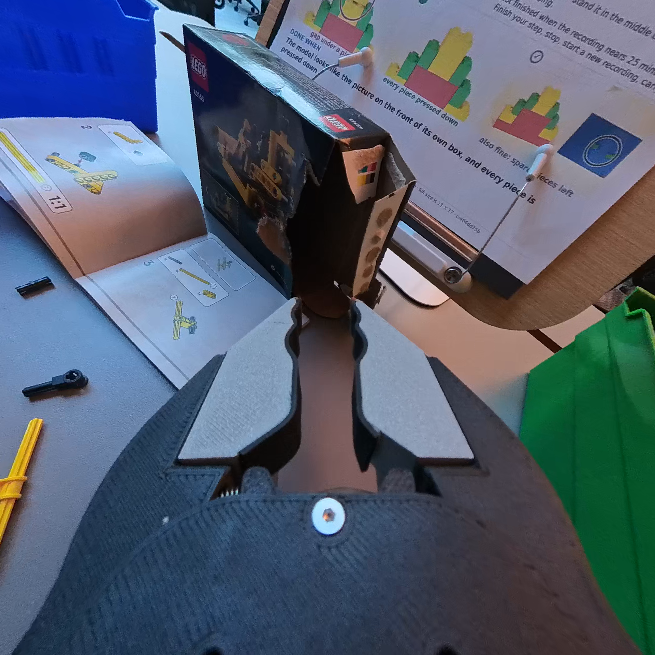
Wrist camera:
The camera is separated from point (277, 407) by 7.5 cm.
When point (48, 288) and point (427, 340) are compared by camera distance, the farther is point (427, 340).
In camera coordinates, point (74, 194) has a depth of 17.3 cm.
From the viewpoint of this photo, point (166, 316) is 18.2 cm away.
The distance of point (621, 558) from point (277, 407) is about 14.6 cm.
Measured in 3D, the distance from point (48, 288) to point (166, 316) is 7.1 cm.
Comparing how far point (621, 558) and point (88, 410) are from the camera, the nearer is point (621, 558).
